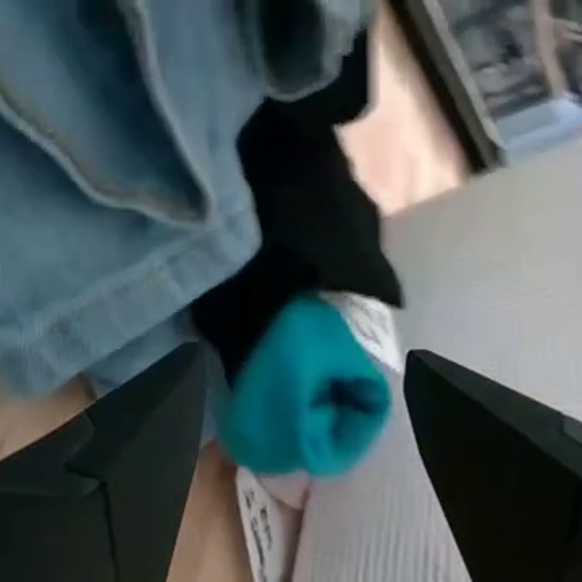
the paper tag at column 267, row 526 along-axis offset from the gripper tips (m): 0.065
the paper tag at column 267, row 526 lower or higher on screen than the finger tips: lower
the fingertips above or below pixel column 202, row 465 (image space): above
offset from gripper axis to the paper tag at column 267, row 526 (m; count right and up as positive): -0.003, -0.102
